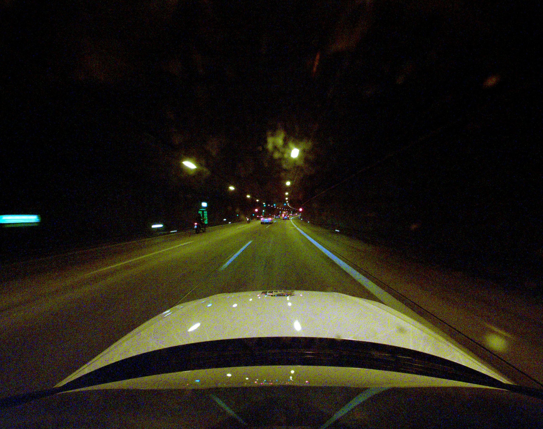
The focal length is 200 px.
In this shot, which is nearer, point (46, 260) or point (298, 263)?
point (298, 263)

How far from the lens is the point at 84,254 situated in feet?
27.1

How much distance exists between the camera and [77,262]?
6.95 metres

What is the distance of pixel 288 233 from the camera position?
16859 millimetres

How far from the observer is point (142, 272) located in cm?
557

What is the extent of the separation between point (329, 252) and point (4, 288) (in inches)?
347

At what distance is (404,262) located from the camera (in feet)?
20.6

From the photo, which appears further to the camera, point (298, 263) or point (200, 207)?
point (200, 207)

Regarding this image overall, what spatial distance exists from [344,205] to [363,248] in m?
9.36

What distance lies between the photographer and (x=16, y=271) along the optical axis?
5.90 metres

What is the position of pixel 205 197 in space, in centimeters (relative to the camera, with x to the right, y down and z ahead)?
(-982, -223, 2866)

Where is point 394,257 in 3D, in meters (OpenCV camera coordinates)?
(4.08, 1.51, 6.96)

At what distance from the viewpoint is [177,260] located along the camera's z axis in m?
7.11

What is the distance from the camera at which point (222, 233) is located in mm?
16802

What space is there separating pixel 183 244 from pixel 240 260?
17.7 ft

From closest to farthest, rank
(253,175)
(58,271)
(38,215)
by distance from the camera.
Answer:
(58,271) < (38,215) < (253,175)

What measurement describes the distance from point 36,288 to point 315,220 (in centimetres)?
3190

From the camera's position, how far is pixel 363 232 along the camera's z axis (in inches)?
540

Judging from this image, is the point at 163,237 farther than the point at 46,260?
Yes

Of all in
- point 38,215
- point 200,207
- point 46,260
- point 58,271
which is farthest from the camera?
point 200,207

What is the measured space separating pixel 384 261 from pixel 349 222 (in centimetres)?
1029

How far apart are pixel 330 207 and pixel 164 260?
18478mm

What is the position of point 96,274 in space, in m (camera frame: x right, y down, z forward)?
(-4.76, 1.61, 5.41)
